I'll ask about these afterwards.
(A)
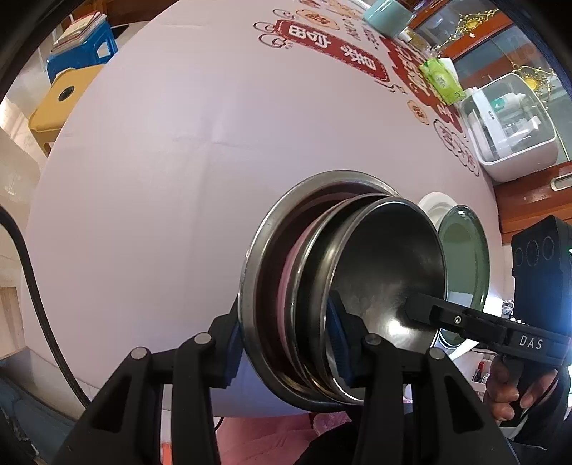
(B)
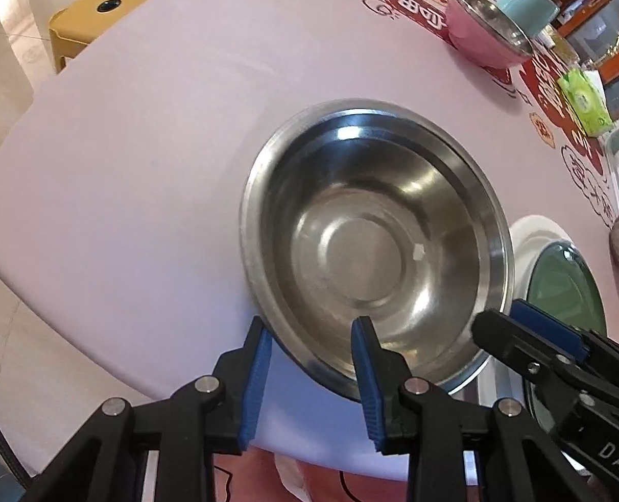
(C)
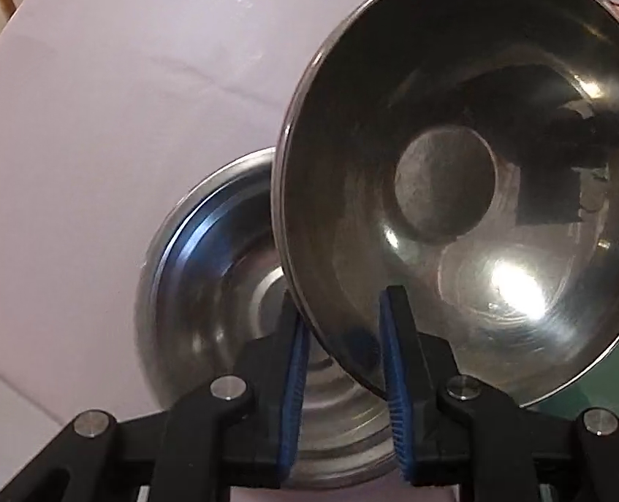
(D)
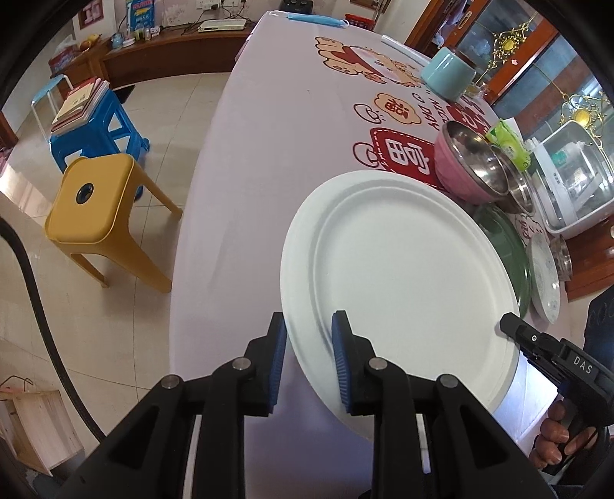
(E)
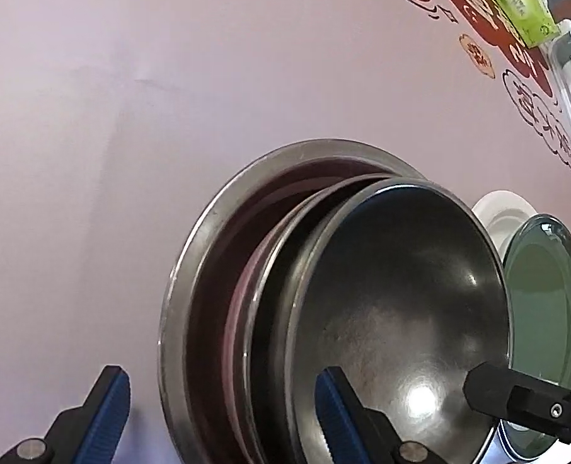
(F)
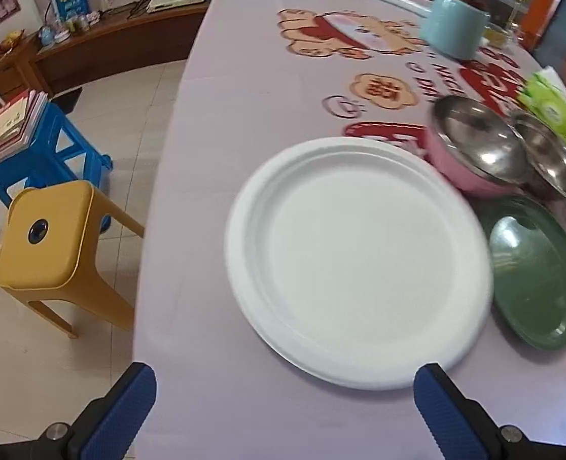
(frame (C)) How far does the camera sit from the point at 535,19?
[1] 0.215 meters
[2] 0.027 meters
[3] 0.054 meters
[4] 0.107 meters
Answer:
4
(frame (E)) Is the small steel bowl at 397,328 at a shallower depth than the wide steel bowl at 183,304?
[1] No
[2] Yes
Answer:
1
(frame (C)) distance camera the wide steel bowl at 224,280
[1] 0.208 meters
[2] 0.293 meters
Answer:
1
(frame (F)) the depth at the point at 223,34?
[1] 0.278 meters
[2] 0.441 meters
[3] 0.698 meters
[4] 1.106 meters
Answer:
2
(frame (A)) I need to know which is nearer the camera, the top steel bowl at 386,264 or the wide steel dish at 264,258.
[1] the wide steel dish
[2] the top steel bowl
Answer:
1
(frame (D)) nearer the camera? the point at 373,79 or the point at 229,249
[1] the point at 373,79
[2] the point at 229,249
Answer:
2
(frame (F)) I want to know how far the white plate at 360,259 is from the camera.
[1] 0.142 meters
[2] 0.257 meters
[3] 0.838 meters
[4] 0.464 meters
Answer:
2
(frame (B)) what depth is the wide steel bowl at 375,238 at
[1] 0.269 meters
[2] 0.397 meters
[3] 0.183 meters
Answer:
3
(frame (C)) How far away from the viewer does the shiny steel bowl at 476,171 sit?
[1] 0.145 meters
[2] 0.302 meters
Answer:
1
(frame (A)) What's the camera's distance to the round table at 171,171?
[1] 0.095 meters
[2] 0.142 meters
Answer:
2
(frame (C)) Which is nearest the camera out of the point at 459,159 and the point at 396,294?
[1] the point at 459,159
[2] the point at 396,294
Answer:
2
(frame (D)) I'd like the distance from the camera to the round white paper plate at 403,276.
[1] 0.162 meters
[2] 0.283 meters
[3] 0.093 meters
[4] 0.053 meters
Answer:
1
